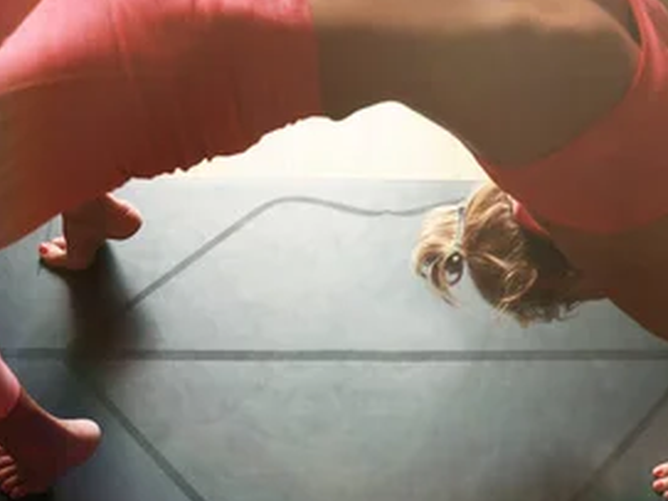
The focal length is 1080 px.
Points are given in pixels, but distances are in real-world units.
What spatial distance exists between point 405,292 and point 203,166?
44 centimetres

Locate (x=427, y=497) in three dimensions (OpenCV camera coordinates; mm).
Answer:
(133, 344, 1534)

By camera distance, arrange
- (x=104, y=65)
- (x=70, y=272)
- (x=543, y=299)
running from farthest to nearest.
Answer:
(x=70, y=272) > (x=543, y=299) > (x=104, y=65)

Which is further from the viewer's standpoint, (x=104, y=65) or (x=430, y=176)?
(x=430, y=176)

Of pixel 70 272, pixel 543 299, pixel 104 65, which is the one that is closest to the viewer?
pixel 104 65

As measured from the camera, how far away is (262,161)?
1.91 meters

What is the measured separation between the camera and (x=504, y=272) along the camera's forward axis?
4.58 feet

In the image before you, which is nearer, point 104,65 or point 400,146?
point 104,65

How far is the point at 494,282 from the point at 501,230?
7cm

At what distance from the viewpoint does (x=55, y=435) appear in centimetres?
146

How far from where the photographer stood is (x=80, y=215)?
5.35 ft

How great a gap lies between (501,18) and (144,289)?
2.97ft

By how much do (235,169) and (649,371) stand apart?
78 centimetres

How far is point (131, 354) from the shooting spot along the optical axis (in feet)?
5.47

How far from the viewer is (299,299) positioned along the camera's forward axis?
1.72 m

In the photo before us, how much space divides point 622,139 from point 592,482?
654 millimetres

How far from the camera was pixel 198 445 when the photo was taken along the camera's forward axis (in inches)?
62.2

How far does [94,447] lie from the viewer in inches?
61.5

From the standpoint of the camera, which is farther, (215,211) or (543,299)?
(215,211)

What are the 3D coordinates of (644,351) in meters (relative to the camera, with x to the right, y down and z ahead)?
(0.48, 0.16, 1.66)

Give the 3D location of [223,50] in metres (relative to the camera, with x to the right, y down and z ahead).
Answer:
(-0.10, -0.18, 0.97)

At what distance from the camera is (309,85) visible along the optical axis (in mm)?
1015

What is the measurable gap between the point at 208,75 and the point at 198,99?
0.09ft
